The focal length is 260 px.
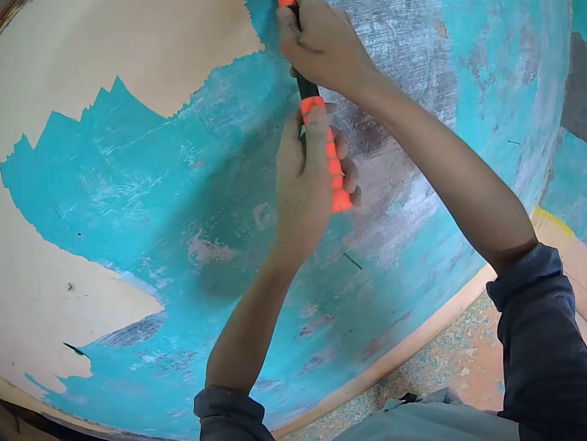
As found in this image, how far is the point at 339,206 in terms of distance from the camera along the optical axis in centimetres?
24.1

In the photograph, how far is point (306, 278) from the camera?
57.7cm

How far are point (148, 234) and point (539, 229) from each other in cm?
251.9

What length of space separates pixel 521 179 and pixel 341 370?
130.5cm

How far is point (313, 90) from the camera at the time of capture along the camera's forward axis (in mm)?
231

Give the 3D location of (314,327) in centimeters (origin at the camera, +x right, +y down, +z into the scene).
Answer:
(5.3, 30.9, 71.7)

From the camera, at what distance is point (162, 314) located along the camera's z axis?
17.43 inches

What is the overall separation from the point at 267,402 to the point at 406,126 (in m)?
1.167

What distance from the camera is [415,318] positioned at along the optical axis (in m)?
1.183

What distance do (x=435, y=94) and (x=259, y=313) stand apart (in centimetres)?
50.5

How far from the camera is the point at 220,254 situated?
432 mm

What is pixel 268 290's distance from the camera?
25.4 cm

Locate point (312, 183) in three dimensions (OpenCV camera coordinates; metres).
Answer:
(0.015, -0.031, 0.219)

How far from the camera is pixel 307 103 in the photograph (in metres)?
0.232

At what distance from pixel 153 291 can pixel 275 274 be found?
0.288m

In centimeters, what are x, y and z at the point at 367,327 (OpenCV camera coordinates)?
(26.5, 40.3, 90.0)

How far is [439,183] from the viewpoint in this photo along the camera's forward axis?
8.89 inches
